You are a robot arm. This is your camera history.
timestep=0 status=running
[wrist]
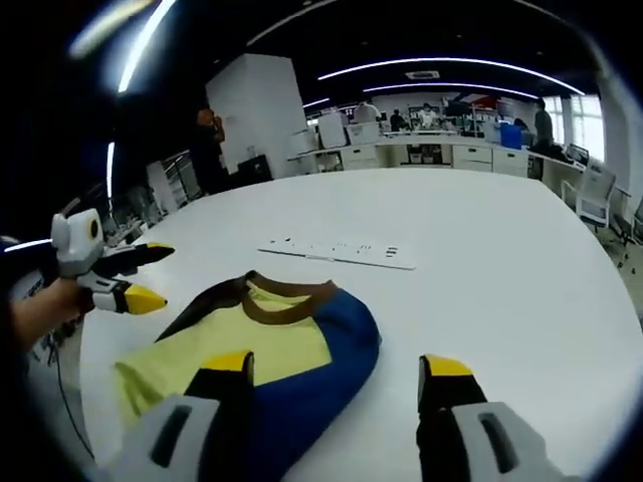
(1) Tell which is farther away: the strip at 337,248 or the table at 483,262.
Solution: strip
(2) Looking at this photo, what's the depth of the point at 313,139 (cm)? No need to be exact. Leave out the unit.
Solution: 223
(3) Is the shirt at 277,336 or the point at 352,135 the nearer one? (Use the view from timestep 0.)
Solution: shirt at 277,336
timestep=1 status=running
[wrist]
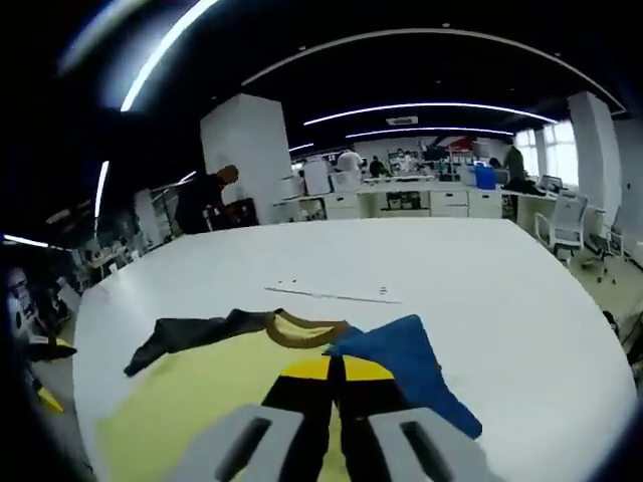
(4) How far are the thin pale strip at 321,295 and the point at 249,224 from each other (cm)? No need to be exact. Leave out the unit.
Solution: 251
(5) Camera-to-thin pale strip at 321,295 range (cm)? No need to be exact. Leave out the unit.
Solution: 41
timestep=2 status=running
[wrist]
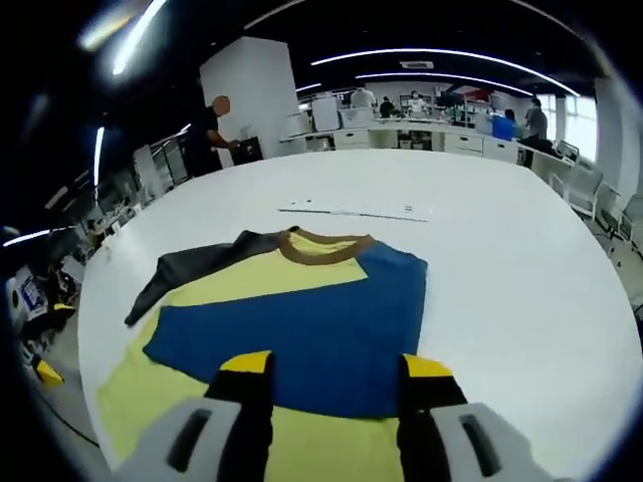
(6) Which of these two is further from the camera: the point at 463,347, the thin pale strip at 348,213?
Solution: thin pale strip at 348,213
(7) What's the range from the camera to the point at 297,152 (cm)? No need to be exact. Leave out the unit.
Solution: 276
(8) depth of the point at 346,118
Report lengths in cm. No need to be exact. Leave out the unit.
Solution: 190
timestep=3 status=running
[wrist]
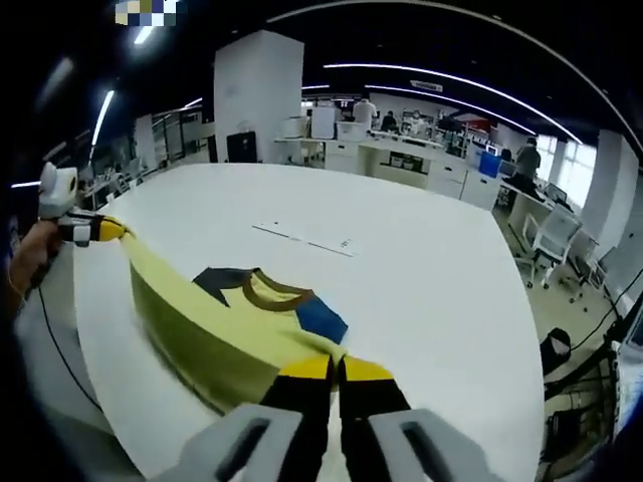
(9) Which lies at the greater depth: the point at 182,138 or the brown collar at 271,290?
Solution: point at 182,138
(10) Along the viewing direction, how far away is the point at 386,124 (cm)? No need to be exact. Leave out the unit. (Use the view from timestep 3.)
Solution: 477
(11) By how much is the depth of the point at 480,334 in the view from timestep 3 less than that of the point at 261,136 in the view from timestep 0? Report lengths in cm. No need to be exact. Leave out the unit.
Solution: 202
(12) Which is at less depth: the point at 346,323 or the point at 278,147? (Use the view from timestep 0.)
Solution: point at 346,323
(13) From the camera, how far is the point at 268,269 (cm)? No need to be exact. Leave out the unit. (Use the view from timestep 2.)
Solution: 27
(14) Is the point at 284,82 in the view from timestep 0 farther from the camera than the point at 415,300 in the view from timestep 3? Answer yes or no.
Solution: yes
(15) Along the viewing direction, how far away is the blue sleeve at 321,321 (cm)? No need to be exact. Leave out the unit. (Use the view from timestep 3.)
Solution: 31
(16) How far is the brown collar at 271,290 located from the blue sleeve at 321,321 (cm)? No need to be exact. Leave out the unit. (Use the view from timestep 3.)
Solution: 11
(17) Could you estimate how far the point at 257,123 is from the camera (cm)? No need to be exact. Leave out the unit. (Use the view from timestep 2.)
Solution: 227
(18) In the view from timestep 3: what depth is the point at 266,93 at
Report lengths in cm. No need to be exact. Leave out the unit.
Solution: 219
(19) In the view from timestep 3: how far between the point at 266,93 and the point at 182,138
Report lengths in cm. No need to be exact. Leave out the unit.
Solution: 377
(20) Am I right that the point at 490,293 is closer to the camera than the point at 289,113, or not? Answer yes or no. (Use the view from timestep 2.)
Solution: yes
